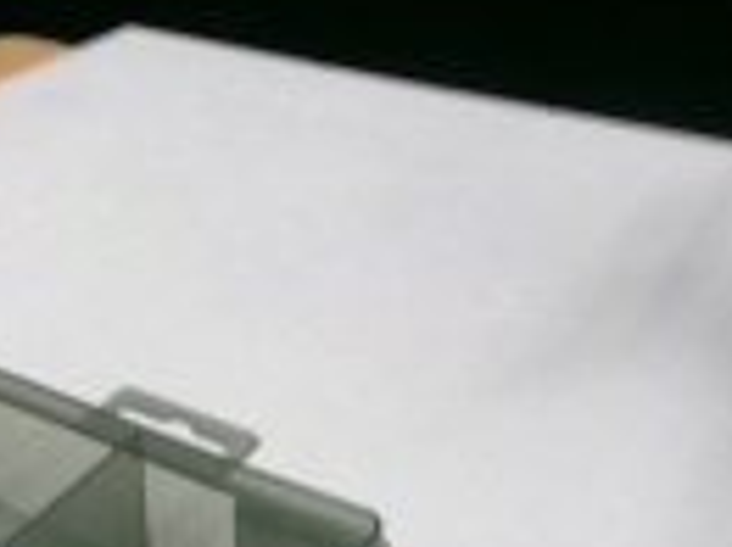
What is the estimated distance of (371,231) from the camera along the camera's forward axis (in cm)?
46.9

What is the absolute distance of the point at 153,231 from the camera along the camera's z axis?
0.464 meters

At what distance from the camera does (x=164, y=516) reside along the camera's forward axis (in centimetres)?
28.7

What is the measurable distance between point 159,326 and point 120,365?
0.084 feet

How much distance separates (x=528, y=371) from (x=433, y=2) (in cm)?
67.4

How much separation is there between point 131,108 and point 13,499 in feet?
0.992

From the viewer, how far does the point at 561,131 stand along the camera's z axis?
571 mm

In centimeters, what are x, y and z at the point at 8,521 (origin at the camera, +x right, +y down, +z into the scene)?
(-9.2, 6.4, 31.3)

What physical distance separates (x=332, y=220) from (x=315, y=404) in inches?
5.06

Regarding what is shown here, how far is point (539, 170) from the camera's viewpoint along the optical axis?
52.9 centimetres

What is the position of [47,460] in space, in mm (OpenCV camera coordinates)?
(-78, 46, 297)

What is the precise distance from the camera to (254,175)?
512 millimetres

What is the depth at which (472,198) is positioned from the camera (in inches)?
19.67

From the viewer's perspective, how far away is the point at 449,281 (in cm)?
43.5

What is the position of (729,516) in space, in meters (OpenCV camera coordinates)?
(0.096, 0.064, 0.325)

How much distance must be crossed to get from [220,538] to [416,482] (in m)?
0.071

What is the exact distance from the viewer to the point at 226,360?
0.386m
